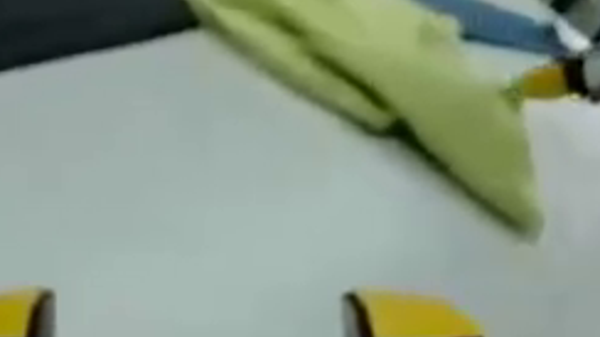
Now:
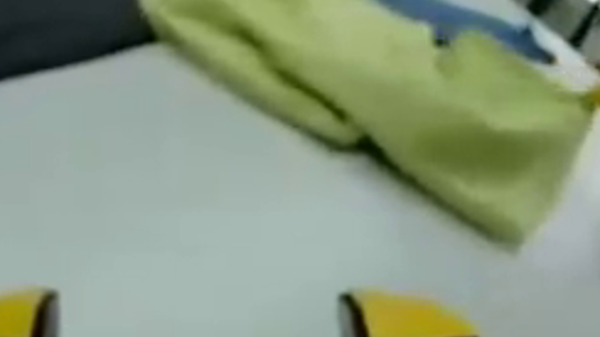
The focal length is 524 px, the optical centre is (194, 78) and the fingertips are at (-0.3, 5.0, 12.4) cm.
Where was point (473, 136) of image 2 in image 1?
[499, 126]
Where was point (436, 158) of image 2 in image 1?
[465, 146]
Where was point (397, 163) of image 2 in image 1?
[428, 149]
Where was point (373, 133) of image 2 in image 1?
[408, 119]
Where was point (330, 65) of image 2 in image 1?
[367, 53]
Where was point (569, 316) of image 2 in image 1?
[585, 306]
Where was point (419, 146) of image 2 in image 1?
[450, 133]
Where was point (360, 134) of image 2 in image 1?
[395, 119]
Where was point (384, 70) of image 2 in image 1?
[417, 60]
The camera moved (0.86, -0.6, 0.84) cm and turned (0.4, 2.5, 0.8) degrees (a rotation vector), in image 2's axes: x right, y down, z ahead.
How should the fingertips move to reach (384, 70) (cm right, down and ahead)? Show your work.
In image 1: (417, 60)
Lens distortion: too large to triangulate
Depth ≈ 29.8 cm
Right of the camera ≈ 11.3 cm
Down from the camera ≈ -0.5 cm
Offset = (right, down, depth) − fingertips = (11.3, -0.5, 29.8) − (-0.3, 5.0, 12.4) = (11.6, -5.5, 17.4) cm
Would the fingertips close on that exact spot? no
